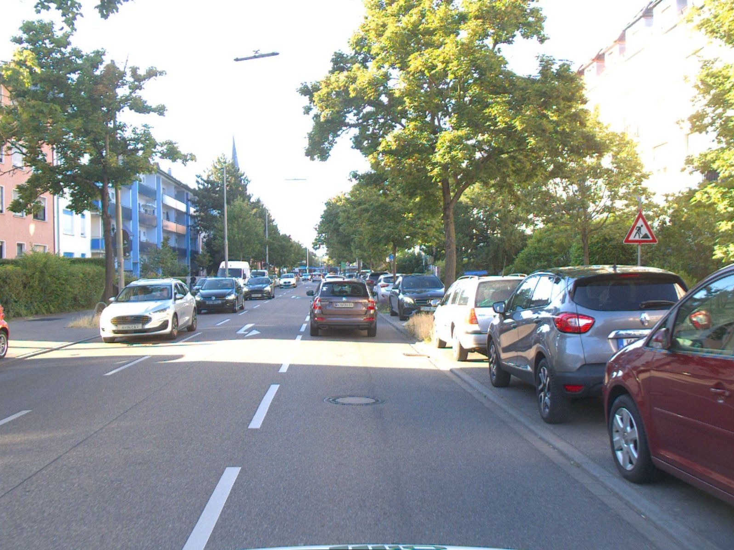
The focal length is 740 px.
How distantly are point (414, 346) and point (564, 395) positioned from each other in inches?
373

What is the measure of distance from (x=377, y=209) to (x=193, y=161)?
8.68 meters

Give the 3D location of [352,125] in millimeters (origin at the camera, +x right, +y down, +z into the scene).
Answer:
(-380, -3683, 19088)

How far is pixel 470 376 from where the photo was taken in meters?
11.6

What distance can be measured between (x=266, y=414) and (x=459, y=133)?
917 centimetres

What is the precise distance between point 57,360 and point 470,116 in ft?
33.1

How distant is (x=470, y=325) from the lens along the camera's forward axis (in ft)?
41.4

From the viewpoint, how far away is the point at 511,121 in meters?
15.4

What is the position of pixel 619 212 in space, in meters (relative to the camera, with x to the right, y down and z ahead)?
(10.01, -2.36, 29.62)

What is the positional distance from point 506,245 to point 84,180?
920 inches

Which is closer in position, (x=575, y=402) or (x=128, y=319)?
(x=575, y=402)

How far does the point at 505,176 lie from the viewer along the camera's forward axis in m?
19.6

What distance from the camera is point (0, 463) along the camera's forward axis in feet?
20.5

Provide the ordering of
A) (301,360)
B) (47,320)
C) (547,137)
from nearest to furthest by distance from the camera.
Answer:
(301,360), (547,137), (47,320)

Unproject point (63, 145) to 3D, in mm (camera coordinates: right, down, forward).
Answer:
(-9568, -3880, 23100)

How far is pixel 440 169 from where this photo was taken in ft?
56.2

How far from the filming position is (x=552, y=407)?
766 cm

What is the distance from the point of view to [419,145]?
16274 millimetres

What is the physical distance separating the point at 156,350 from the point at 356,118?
7.75 meters

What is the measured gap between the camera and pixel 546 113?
1744 centimetres

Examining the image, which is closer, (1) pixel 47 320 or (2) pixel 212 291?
(1) pixel 47 320

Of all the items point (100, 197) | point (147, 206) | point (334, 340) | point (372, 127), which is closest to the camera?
point (334, 340)

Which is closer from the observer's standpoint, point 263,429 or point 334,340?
point 263,429
